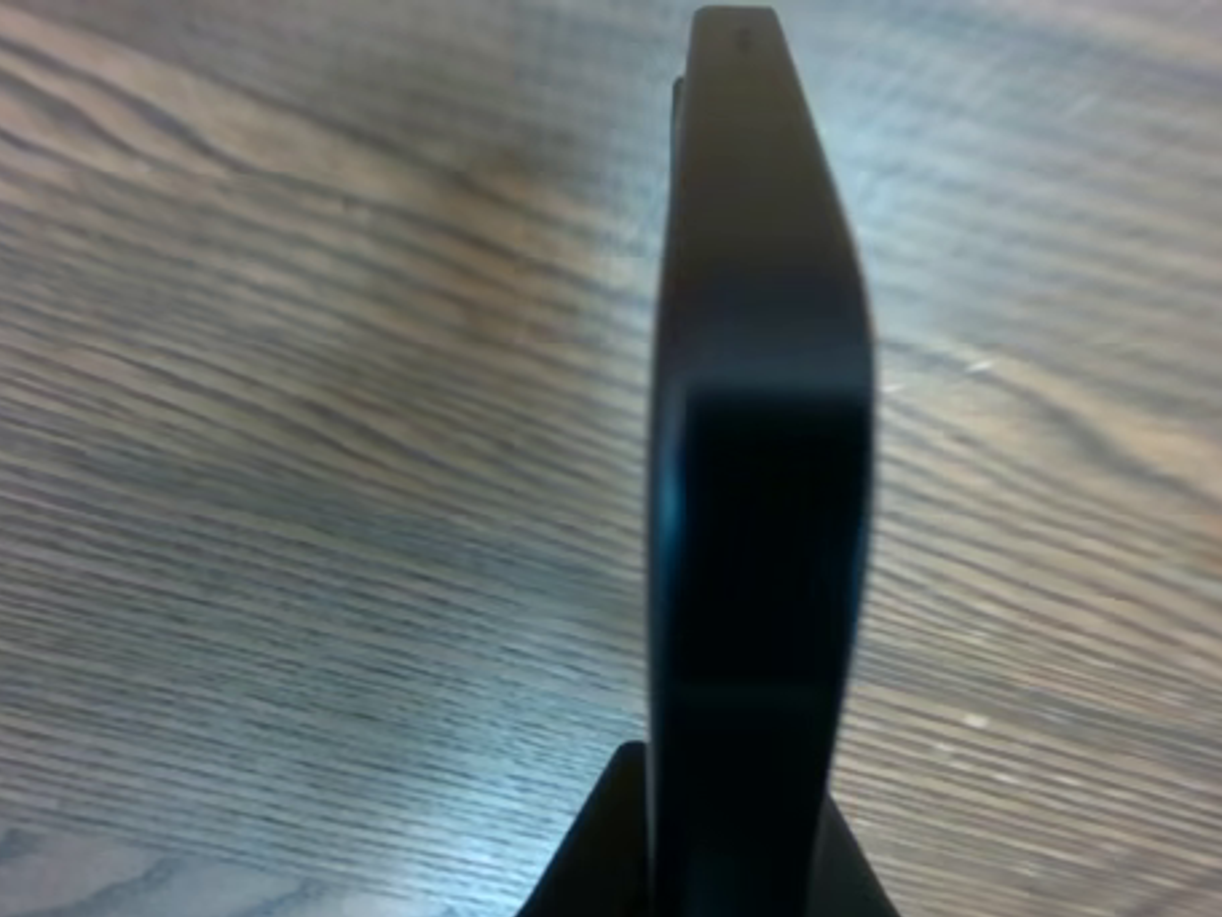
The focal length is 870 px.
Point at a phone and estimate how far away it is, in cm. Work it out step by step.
Location: (759, 457)
Opposite edges: (649, 485), (869, 485)
Size in pixels = 869 − 649 = 220 px
Physical size ≈ 1.2 cm
Depth = focal length × physical size ÷ size in pixels = 870 × 1.2 ÷ 220 = 4.7 cm
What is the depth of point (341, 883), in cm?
20.0
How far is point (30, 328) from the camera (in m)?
0.16
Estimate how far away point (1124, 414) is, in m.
0.20
